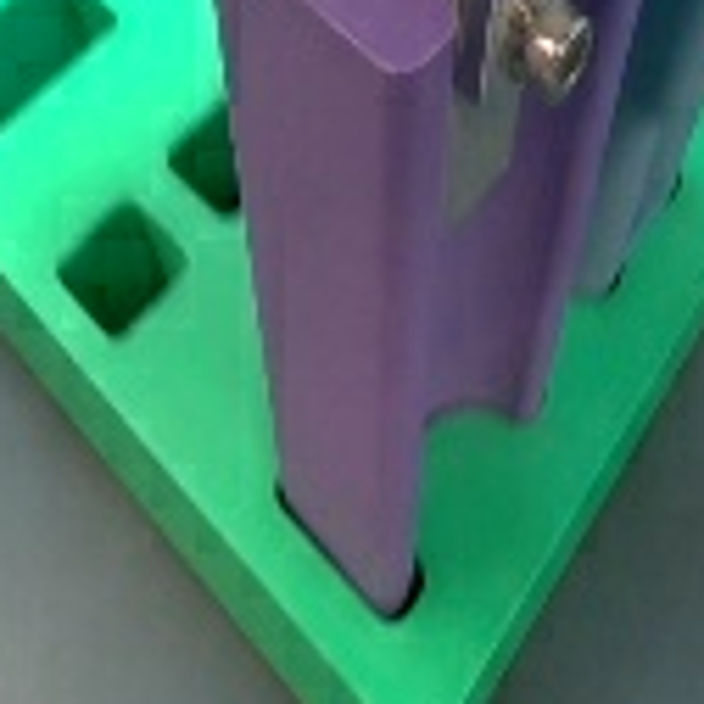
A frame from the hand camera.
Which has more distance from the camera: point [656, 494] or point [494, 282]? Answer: point [656, 494]
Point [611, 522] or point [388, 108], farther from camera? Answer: point [611, 522]
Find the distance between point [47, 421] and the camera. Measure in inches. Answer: 10.5in
